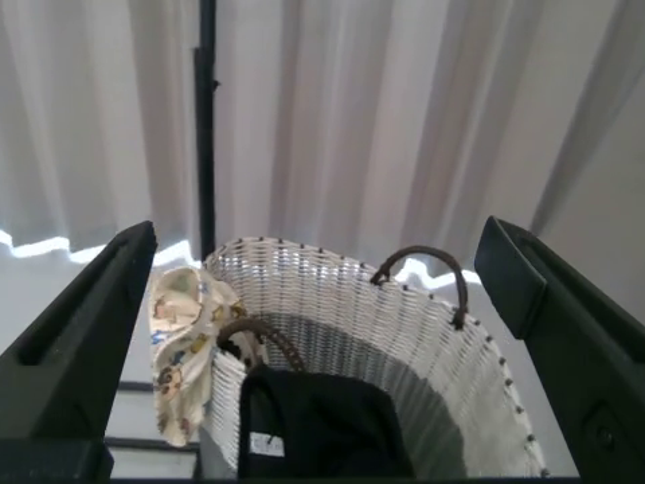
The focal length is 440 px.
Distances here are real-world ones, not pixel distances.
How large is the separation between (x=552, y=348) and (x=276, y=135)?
3.758 feet

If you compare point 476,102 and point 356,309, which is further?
point 476,102

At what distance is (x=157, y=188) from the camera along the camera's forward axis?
1285 millimetres

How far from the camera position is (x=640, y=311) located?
3.394ft

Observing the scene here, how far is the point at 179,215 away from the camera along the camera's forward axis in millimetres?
1369

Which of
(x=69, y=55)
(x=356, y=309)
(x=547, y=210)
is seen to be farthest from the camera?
(x=547, y=210)

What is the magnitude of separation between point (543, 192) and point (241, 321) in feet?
3.821

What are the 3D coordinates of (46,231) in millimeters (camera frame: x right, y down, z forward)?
(-902, -33, 1330)

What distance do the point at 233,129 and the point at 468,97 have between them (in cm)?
65.0

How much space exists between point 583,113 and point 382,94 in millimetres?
539

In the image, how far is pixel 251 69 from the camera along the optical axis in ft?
3.723

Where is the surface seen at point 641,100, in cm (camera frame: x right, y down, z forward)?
(78.3, -34.9, 112.4)

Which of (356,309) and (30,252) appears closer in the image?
(356,309)

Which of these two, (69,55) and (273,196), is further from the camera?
(273,196)

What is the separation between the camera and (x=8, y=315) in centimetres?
106.6

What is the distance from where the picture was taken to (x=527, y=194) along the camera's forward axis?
4.388 feet

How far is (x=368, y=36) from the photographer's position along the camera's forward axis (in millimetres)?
1114

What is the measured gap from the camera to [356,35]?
1115mm

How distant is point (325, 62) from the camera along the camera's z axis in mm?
1154

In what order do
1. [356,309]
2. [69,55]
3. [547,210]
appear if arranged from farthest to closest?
[547,210] > [69,55] > [356,309]

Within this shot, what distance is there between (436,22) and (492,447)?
0.959m

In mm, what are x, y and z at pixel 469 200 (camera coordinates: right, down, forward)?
(443, -126, 1360)

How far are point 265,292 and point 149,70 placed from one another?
2.440 ft
